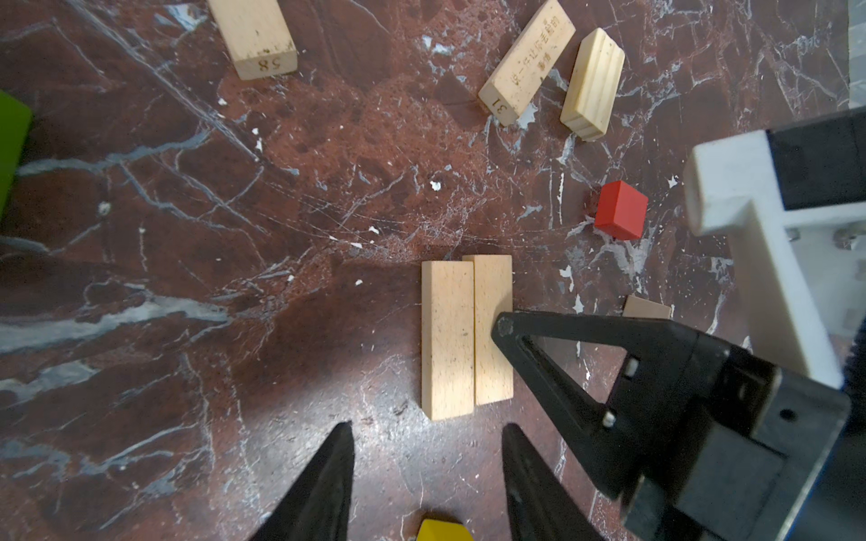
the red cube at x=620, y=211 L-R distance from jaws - right 13.2cm
